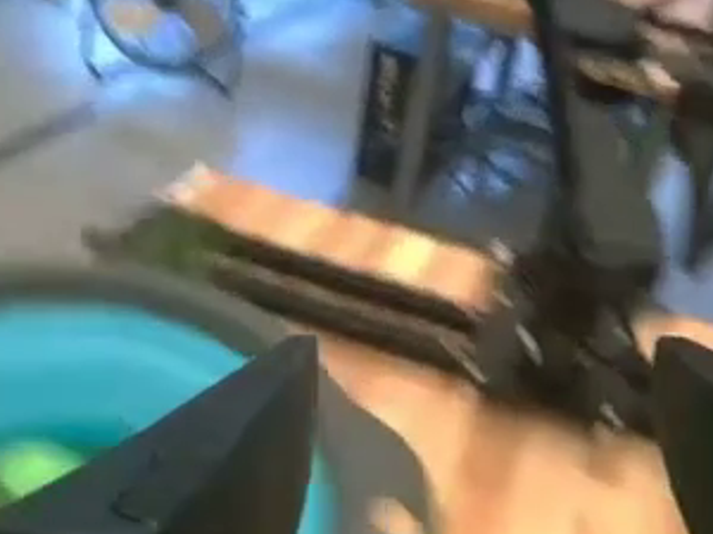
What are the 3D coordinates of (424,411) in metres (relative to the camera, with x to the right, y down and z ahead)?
(0.051, 0.106, 0.567)

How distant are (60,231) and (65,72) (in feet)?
3.68

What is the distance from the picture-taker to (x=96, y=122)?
2.71 metres

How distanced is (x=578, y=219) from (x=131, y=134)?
2370mm

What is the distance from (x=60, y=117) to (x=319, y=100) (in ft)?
3.15

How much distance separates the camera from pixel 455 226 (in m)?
2.27

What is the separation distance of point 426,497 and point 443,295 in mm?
444

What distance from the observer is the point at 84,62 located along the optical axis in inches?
122.03

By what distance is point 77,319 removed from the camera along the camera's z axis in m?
0.30

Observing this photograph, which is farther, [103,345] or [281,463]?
[103,345]

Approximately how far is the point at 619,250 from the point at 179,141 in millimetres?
2339

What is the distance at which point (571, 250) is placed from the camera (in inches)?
20.61

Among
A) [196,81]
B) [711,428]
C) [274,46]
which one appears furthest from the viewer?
[274,46]

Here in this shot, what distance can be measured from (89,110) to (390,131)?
1.10m

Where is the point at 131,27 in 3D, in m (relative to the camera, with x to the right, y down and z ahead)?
(-0.852, -0.921, 2.993)

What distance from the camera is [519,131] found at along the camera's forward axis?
2563mm

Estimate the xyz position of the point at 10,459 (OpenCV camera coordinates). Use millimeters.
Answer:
(-122, 68, 288)

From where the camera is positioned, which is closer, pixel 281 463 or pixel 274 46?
pixel 281 463

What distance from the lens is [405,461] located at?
0.779ft

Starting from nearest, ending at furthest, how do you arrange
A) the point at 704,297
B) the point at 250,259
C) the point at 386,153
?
the point at 250,259 < the point at 704,297 < the point at 386,153

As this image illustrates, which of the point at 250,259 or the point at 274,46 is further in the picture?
the point at 274,46

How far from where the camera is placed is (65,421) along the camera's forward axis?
0.30 m

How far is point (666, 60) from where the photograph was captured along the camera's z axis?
0.34 m
